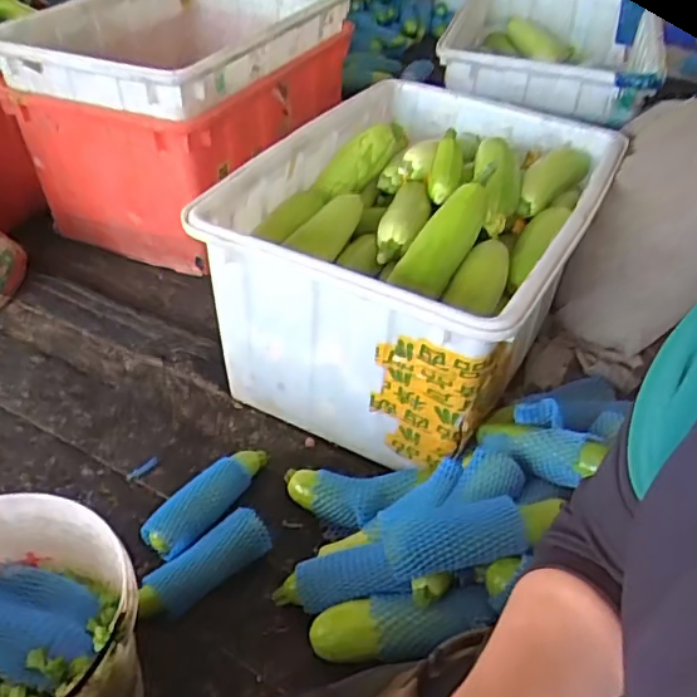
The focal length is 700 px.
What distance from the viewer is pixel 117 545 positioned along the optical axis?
0.71m

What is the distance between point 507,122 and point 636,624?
117.9cm

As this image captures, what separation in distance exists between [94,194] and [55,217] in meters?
0.20

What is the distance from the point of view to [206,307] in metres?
1.34

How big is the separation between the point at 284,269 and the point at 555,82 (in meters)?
0.86

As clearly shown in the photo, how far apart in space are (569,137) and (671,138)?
0.545 feet

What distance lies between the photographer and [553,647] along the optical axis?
40.6 centimetres

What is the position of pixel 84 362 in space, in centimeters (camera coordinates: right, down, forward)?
(-46.3, 2.4, 123.5)

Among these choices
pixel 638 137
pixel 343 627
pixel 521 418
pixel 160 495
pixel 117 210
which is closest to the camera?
pixel 343 627

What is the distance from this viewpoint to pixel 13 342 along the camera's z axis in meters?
1.30

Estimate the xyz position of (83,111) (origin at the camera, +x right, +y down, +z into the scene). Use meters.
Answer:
(-0.478, -0.428, 1.272)

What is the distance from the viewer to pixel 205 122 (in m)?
1.26

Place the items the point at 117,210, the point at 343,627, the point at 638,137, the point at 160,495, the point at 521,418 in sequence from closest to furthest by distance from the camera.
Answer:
the point at 343,627, the point at 521,418, the point at 160,495, the point at 638,137, the point at 117,210

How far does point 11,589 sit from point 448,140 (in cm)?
90.0

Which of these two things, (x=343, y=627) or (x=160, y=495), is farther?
(x=160, y=495)

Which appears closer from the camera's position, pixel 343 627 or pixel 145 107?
pixel 343 627

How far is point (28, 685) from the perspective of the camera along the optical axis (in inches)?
27.00

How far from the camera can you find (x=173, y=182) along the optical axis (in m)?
1.30

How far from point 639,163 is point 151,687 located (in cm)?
102.4

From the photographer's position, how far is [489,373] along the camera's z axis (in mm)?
896

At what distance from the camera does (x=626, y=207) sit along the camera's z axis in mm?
1058

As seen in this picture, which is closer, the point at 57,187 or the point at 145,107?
the point at 145,107

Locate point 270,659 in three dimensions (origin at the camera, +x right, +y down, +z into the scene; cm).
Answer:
(-9.7, 38.6, 87.1)
